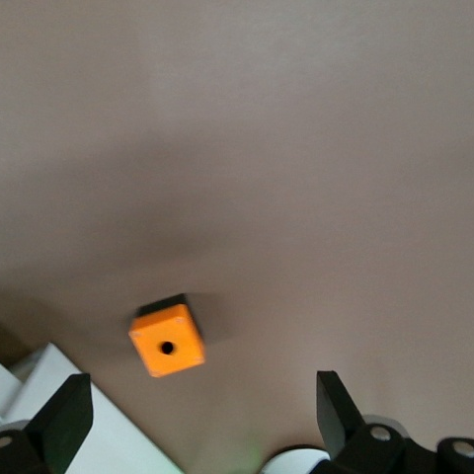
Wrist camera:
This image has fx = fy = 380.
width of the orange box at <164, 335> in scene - 0.082 m.
